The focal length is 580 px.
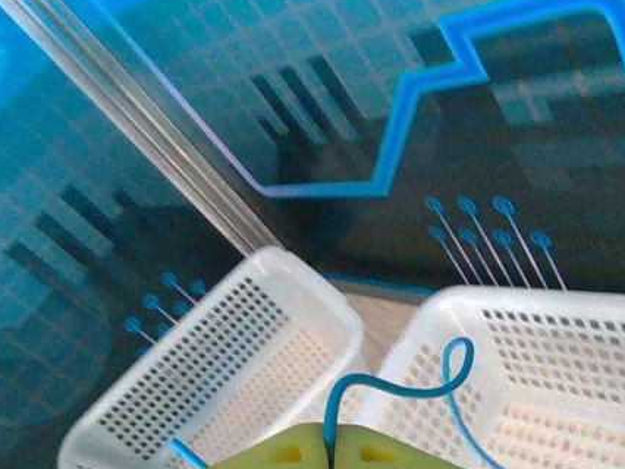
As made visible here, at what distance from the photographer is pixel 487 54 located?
0.367 m

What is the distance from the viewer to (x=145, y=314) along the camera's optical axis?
28.80 inches

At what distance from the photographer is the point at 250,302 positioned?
709 mm

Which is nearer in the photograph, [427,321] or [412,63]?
[412,63]

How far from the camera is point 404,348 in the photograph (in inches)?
17.81

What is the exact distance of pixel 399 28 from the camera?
393mm

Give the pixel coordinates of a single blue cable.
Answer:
(446, 378)

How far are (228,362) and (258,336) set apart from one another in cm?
5.0

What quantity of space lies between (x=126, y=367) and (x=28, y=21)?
41.5 centimetres

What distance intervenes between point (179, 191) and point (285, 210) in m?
0.145

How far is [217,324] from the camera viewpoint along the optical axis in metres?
0.702

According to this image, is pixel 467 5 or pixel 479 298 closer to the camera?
pixel 467 5

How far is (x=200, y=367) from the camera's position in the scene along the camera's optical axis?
0.702m

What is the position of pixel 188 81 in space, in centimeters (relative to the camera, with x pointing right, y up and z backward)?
(-13.1, 16.2, -61.2)

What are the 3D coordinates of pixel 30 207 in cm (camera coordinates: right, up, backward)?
(-31.4, 3.0, -64.4)

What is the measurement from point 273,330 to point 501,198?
359mm

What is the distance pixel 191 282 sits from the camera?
769mm

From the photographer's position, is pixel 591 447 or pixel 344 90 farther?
pixel 344 90
